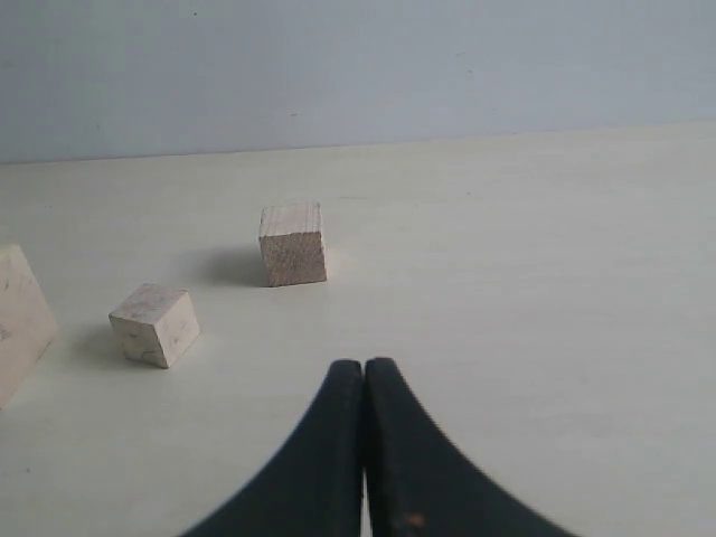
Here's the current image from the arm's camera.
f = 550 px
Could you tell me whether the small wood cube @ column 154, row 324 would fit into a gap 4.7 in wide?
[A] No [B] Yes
[B] Yes
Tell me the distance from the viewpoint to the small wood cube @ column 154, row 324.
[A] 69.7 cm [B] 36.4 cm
[B] 36.4 cm
